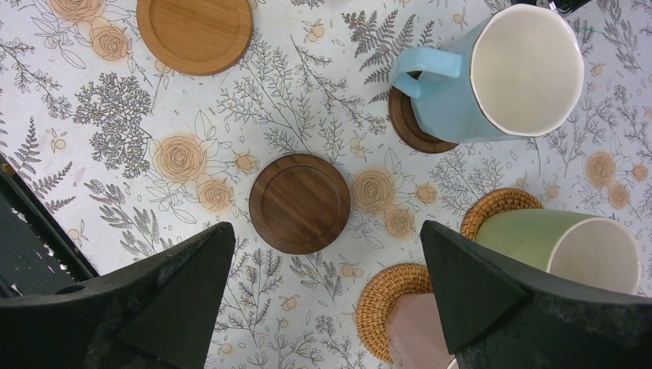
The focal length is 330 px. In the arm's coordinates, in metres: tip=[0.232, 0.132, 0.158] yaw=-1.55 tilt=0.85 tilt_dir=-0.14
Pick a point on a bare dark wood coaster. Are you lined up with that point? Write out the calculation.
Bare dark wood coaster: at (300, 199)
Spot straight below the gripper: (298, 202)
Offset right in the image: about 0.002 m
Offset up in the image: about 0.003 m
Image right, in the arm's axes = (cos(yaw), sin(yaw)) = (cos(-1.55), sin(-1.55)) = (0.021, -1.000)
Image up, in the arm's axes = (-sin(yaw), cos(yaw)) = (1.000, 0.021)
Move = offset right * image right + offset up * image up = 0.002 * (0.021, -1.000) + 0.003 * (1.000, 0.021) = (0.003, -0.002) m
Target = tip + move = (0.232, 0.132) + (0.003, -0.002) = (0.235, 0.130) m
Length of the move = sqrt(0.003^2 + (-0.002)^2) = 0.004 m
Lined up (within 0.02 m)? 0.004 < 0.02, so yes
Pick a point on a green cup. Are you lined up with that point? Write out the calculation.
Green cup: at (576, 245)
Spot straight below the gripper: (298, 202)
Offset right in the image: about 0.230 m
Offset up in the image: about -0.036 m
Image right, in the arm's axes = (cos(yaw), sin(yaw)) = (cos(-1.55), sin(-1.55)) = (0.021, -1.000)
Image up, in the arm's axes = (-sin(yaw), cos(yaw)) = (1.000, 0.021)
Move = offset right * image right + offset up * image up = 0.230 * (0.021, -1.000) + (-0.036) * (1.000, 0.021) = (-0.031, -0.231) m
Target = tip + move = (0.232, 0.132) + (-0.031, -0.231) = (0.201, -0.099) m
Length of the move = sqrt((-0.031)^2 + (-0.231)^2) = 0.233 m
Lined up (within 0.02 m)? 0.233 >= 0.02, so no
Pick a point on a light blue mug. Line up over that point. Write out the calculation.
Light blue mug: at (494, 91)
Spot straight below the gripper: (298, 202)
Offset right in the image: about 0.153 m
Offset up in the image: about 0.091 m
Image right, in the arm's axes = (cos(yaw), sin(yaw)) = (cos(-1.55), sin(-1.55)) = (0.021, -1.000)
Image up, in the arm's axes = (-sin(yaw), cos(yaw)) = (1.000, 0.021)
Move = offset right * image right + offset up * image up = 0.153 * (0.021, -1.000) + 0.091 * (1.000, 0.021) = (0.094, -0.151) m
Target = tip + move = (0.232, 0.132) + (0.094, -0.151) = (0.326, -0.019) m
Length of the move = sqrt(0.094^2 + (-0.151)^2) = 0.178 m
Already lined up (within 0.02 m)? 0.178 >= 0.02, so no
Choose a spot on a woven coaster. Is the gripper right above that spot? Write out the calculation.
Woven coaster: at (404, 280)
Spot straight below the gripper: (298, 202)
Offset right in the image: about 0.101 m
Offset up in the image: about -0.077 m
Image right, in the arm's axes = (cos(yaw), sin(yaw)) = (cos(-1.55), sin(-1.55)) = (0.021, -1.000)
Image up, in the arm's axes = (-sin(yaw), cos(yaw)) = (1.000, 0.021)
Move = offset right * image right + offset up * image up = 0.101 * (0.021, -1.000) + (-0.077) * (1.000, 0.021) = (-0.075, -0.103) m
Target = tip + move = (0.232, 0.132) + (-0.075, -0.103) = (0.157, 0.029) m
Length of the move = sqrt((-0.075)^2 + (-0.103)^2) = 0.127 m
Lined up (within 0.02 m)? 0.127 >= 0.02, so no
